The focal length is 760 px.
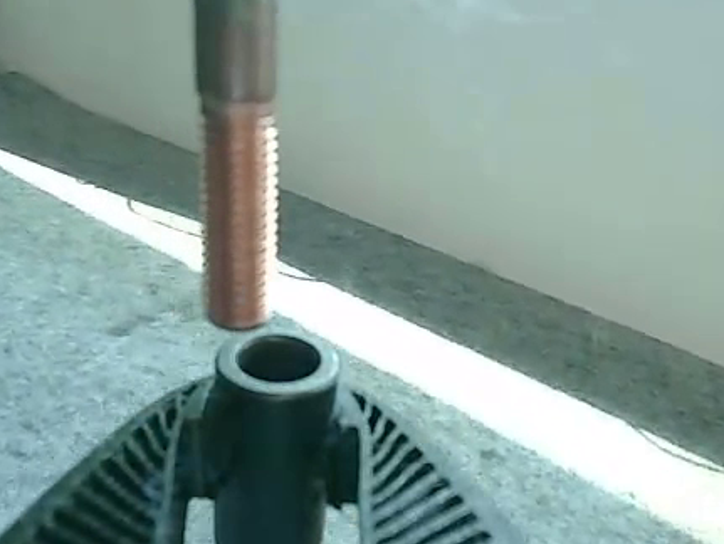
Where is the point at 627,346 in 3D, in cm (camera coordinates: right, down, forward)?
(15.8, 4.4, 46.4)

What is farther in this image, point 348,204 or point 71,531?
point 348,204

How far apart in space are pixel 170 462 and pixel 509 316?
1.261ft

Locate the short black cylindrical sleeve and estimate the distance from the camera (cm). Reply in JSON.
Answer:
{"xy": [266, 432], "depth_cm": 11.4}

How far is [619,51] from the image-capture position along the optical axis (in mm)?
439

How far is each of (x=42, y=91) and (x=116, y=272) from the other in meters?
0.353

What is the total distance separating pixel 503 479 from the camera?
0.339m

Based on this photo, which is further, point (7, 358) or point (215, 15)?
point (7, 358)

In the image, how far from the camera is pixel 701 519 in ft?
1.121

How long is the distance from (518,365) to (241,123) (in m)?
0.356

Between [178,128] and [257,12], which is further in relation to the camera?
[178,128]

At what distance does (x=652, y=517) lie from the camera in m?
0.337

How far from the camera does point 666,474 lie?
36.5 centimetres

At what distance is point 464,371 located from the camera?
1.339 ft

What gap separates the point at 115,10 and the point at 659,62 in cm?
43.0

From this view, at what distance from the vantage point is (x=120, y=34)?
0.628 m

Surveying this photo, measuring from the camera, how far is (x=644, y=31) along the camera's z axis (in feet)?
1.407

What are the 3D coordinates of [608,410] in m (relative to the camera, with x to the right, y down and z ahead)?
(0.127, 0.071, 0.402)
